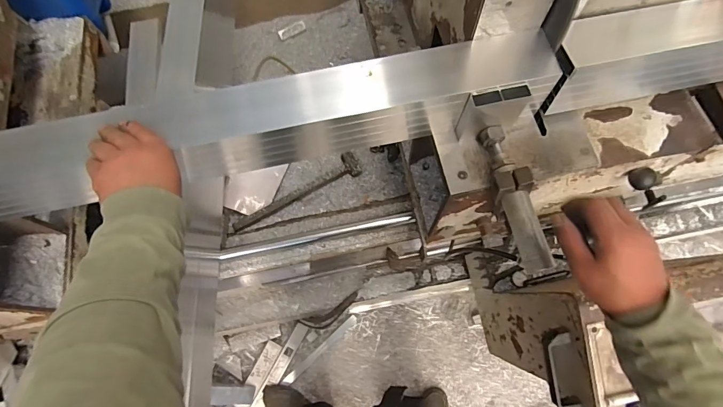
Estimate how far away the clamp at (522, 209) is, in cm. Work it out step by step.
Edges: (494, 126), (537, 273)
Physical size across the line of sight ≈ 21.2 cm
Apparent size = √((537 − 494)² + (273 − 126)²) = 153 px
Focal length ≈ 390 px
Depth = focal length × physical size / apparent size = 390 × 21.2 / 153 = 54.0 cm
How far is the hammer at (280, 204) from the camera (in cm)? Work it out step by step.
Edges: (232, 224), (360, 163)
Physical size across the line of sight ≈ 37.7 cm
Apparent size = √((360 − 232)² + (224 − 163)²) = 142 px
Depth = focal length × physical size / apparent size = 390 × 37.7 / 142 = 103.5 cm
